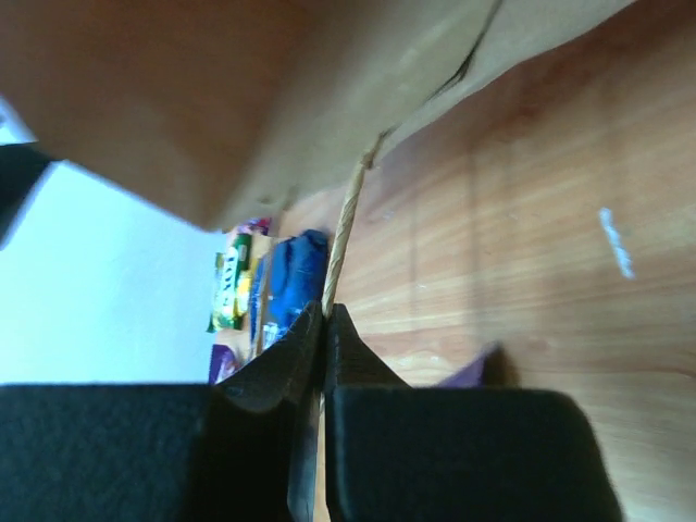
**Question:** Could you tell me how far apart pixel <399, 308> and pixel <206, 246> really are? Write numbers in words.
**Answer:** Sixty-eight centimetres

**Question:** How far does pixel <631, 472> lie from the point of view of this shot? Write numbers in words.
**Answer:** Thirteen centimetres

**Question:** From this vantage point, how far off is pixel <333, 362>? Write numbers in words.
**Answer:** Nine centimetres

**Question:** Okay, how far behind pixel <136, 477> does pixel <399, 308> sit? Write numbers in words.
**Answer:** Twenty-two centimetres

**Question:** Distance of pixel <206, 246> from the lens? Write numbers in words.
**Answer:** Eighty-five centimetres

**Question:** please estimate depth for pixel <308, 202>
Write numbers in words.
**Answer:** Forty-three centimetres

